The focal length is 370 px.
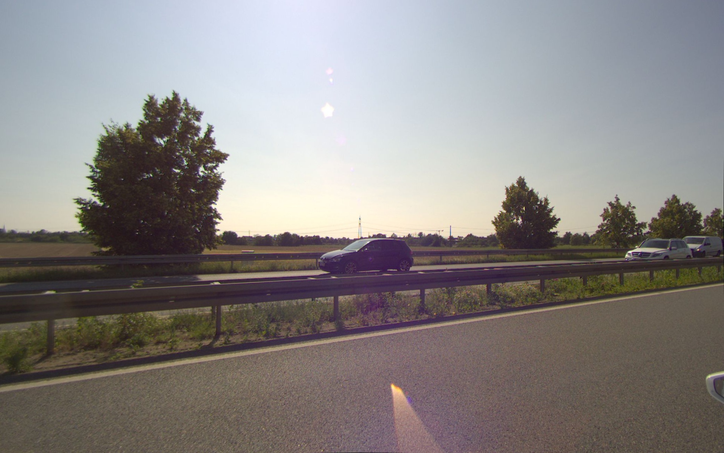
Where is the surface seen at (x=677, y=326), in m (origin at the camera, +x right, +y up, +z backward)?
(5.06, -1.51, -6.00)

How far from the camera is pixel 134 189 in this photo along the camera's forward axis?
639 inches

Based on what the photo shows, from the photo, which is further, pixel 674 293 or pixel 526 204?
pixel 526 204

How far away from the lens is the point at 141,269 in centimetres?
1401

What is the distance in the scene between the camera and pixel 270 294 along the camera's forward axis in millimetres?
5742

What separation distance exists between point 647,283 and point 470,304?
281 inches

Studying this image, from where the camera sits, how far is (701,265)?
1606 cm

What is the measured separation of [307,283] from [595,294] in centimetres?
720

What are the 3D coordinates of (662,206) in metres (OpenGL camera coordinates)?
(38.56, 2.78, -48.06)

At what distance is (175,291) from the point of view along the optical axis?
5.11 meters

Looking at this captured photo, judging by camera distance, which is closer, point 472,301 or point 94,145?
point 472,301

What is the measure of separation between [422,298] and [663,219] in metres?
53.6

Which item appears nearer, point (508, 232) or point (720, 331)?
point (720, 331)

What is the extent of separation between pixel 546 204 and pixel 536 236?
3.08 m

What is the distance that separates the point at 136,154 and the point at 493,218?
1153 inches

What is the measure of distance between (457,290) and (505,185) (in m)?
27.9

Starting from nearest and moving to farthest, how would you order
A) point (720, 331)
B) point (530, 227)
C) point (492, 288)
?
point (720, 331), point (492, 288), point (530, 227)

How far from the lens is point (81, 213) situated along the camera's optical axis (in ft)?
54.4

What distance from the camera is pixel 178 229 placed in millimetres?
16246

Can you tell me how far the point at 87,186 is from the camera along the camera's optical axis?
1568 cm

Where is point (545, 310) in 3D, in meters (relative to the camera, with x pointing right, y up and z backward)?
(3.46, -1.49, -7.11)

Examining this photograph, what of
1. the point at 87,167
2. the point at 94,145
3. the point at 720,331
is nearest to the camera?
the point at 720,331

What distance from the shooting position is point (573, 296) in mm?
8649
